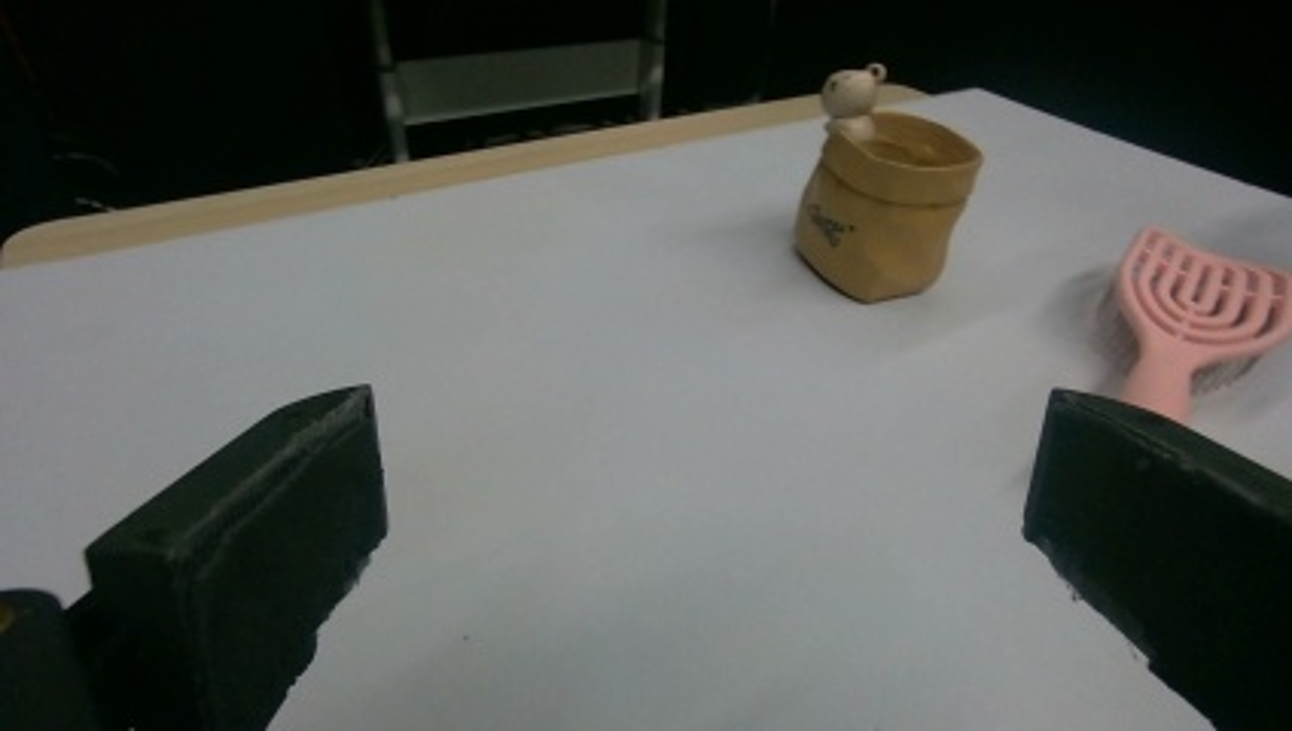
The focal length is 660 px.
Please work out how wide the tan soft pot is. [cm]
7.5 centimeters

Need depth of the pink hairbrush from the camera. [cm]
31.7 centimeters

need distance the tan soft pot at (x=891, y=184) to the pink hairbrush at (x=1205, y=303)
[cm]
16.5 centimeters

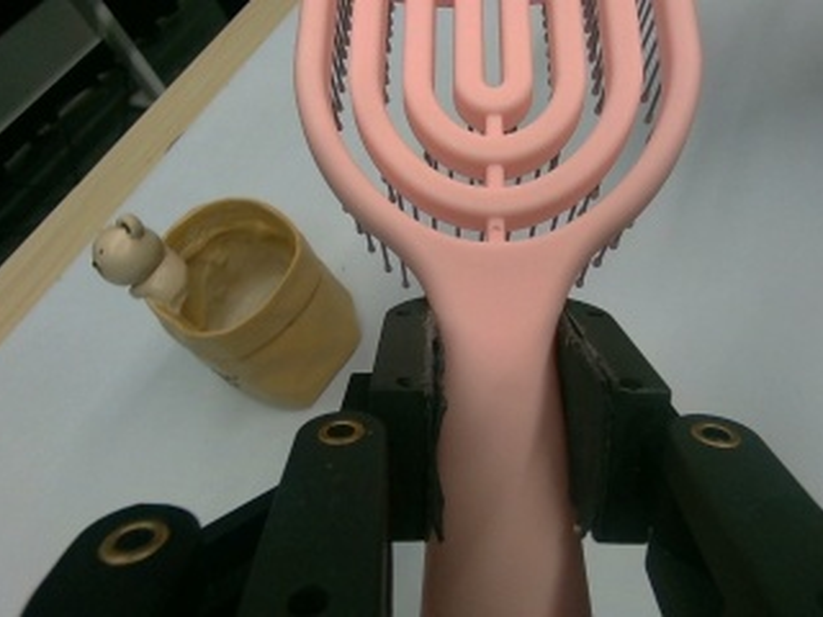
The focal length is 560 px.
Please work out how wide the tan cup-like holder is. [cm]
6.6 centimeters

Need depth of the tan cup-like holder from the camera. [cm]
22.1 centimeters

need distance the tan cup-like holder at (x=266, y=322) to the pink hairbrush at (x=492, y=212)
[cm]
15.6 centimeters

